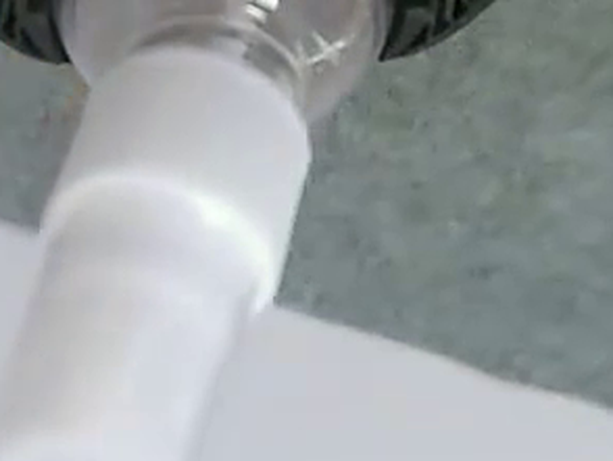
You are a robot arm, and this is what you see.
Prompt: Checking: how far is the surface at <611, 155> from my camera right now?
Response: 331 mm.

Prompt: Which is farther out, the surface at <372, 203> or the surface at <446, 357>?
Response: The surface at <446, 357>.

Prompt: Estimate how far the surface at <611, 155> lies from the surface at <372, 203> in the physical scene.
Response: 80 mm.

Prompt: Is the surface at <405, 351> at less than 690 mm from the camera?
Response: Yes.

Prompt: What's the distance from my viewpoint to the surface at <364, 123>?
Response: 321 mm.

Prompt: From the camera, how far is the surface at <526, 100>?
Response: 314 mm.

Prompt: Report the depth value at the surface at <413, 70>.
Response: 305 mm.

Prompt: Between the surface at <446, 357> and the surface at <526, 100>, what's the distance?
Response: 134 mm.

